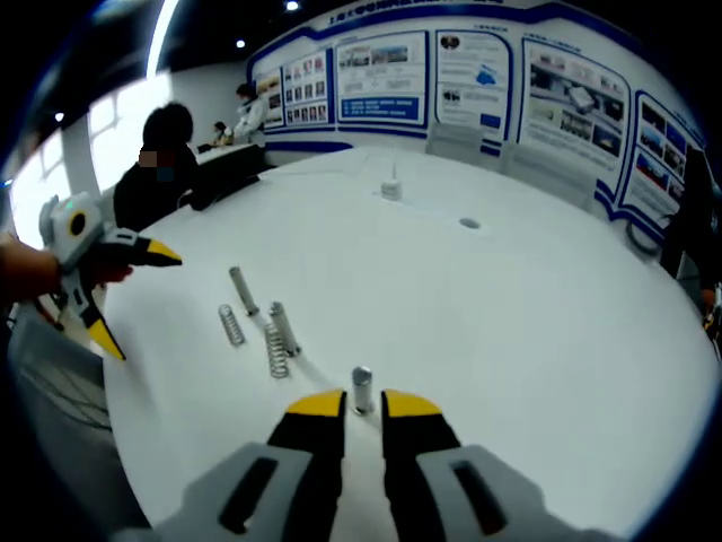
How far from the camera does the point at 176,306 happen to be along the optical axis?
237mm

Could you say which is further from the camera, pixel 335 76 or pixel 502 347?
pixel 335 76

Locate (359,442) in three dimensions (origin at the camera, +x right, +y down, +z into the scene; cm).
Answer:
(-0.4, 11.6, 14.0)

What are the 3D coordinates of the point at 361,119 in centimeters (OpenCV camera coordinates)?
(-3.7, -179.1, 222.0)

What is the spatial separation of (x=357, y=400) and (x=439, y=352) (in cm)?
9.3

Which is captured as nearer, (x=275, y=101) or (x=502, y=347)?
(x=502, y=347)

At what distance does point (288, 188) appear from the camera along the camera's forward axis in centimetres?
54.9

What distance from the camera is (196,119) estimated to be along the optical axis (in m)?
2.665

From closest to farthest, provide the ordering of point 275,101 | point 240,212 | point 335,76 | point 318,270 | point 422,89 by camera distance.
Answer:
point 318,270, point 240,212, point 422,89, point 335,76, point 275,101

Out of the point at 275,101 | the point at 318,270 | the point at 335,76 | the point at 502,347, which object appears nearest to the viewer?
the point at 502,347

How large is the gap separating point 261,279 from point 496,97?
6.971 feet

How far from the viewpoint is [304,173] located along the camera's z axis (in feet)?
2.156

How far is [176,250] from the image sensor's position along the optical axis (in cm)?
34.7

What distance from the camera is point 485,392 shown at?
6.41 inches

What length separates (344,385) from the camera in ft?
0.574

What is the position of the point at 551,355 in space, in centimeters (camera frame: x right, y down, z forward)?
(19.3, 7.9, 18.0)

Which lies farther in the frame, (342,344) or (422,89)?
(422,89)

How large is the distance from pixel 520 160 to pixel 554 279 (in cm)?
69.5

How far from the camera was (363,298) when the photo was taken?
251 mm

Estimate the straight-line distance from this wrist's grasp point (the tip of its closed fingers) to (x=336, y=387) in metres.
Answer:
0.060

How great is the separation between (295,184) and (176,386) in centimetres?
54.4

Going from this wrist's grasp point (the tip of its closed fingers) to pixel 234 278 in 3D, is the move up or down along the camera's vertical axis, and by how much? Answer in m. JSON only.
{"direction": "up", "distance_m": 0.062}

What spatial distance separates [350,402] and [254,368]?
3.56 inches

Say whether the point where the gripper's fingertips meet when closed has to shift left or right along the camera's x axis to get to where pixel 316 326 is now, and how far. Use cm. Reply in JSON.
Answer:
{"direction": "left", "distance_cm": 5.1}

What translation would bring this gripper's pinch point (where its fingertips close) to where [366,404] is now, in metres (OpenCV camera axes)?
(-0.003, 0.023, 0.019)

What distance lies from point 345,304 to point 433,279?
109 mm

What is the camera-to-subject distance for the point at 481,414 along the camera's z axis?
148 mm
